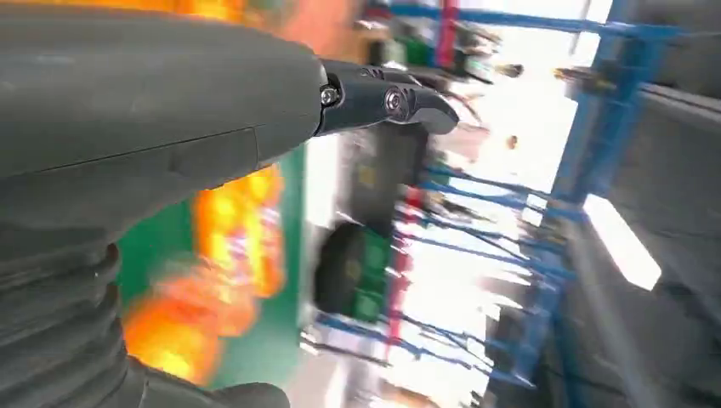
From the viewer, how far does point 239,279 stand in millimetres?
547
